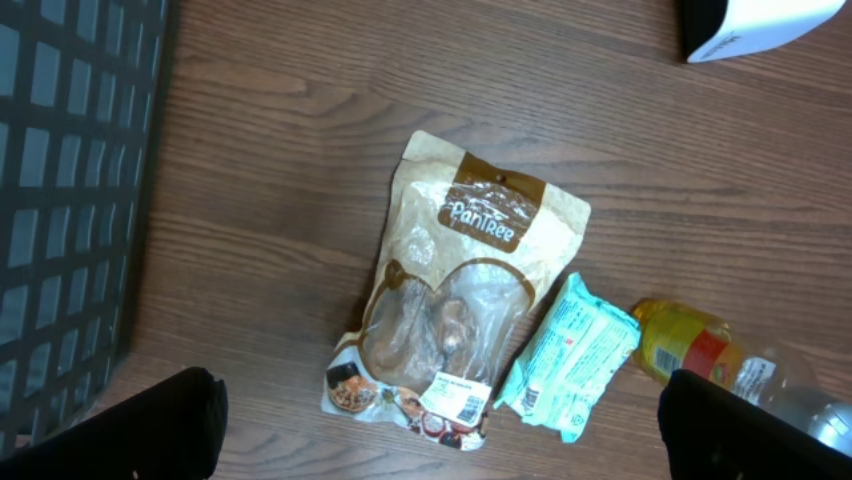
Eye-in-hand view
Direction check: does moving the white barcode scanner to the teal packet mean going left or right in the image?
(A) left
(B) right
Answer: A
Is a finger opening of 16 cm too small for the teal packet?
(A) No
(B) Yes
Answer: A
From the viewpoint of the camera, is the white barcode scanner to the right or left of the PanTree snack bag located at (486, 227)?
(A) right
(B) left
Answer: A
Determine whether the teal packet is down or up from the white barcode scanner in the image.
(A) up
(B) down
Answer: B
